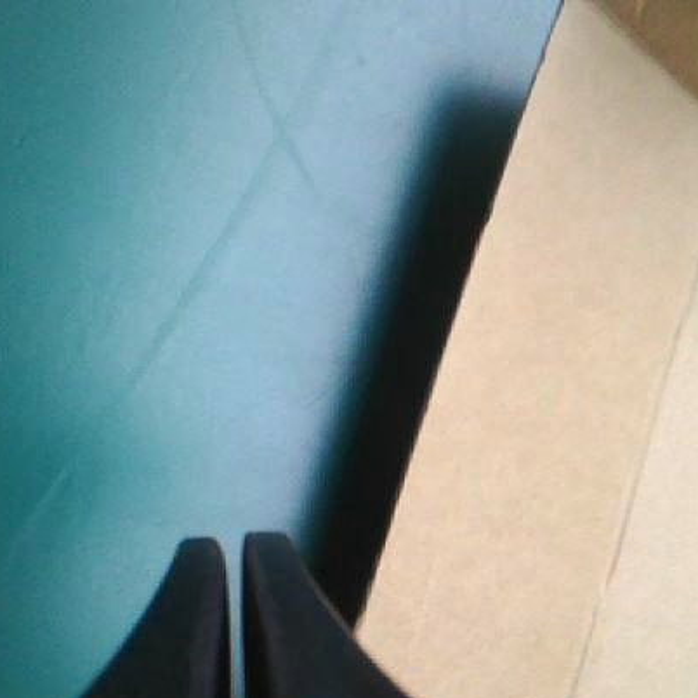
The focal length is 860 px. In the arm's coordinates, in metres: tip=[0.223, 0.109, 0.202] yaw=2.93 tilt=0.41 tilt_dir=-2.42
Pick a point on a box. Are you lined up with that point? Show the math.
Box: pixel (542, 434)
Going straight down, the gripper lands at: (117, 471)
Gap right in the image ≈ 0.136 m
Gap up in the image ≈ 0.004 m
Image right, in the arm's axes = (cos(yaw), sin(yaw)) = (cos(2.93), sin(2.93)) = (-0.978, 0.210)
Image up, in the arm's axes = (-sin(yaw), cos(yaw)) = (-0.210, -0.978)
Move = gap right × image right + gap up × image up = 0.136 × (-0.978, 0.210) + 0.004 × (-0.210, -0.978) = (-0.134, 0.025) m
Goal = tip + move = (0.223, 0.109) + (-0.134, 0.025) = (0.089, 0.134) m
Length of the move = √((-0.134)² + 0.025²) = 0.136 m
Lined up (within 0.02 m)? 0.136 ≥ 0.02, so no
